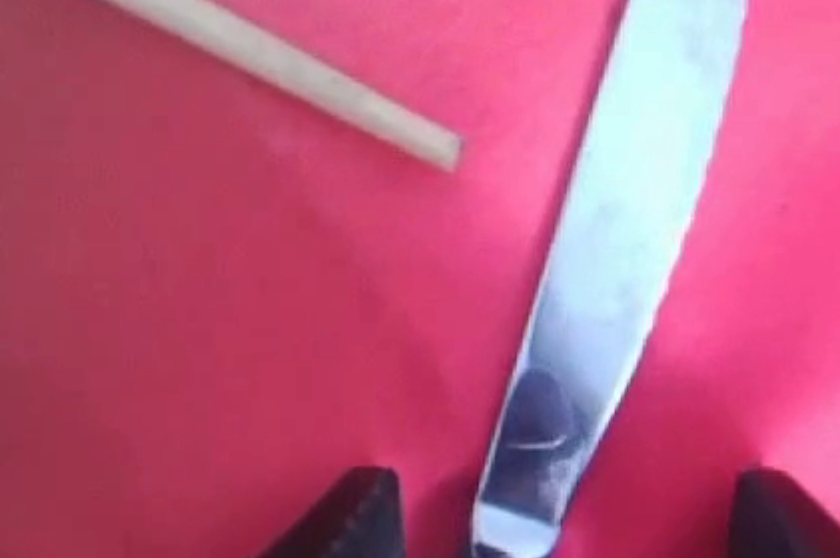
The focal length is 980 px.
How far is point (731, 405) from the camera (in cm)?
12.6
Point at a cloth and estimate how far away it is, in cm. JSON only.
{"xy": [204, 301], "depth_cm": 12.5}
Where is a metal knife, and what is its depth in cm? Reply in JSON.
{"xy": [667, 82], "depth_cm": 13.1}
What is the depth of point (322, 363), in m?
0.125
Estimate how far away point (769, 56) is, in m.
0.132
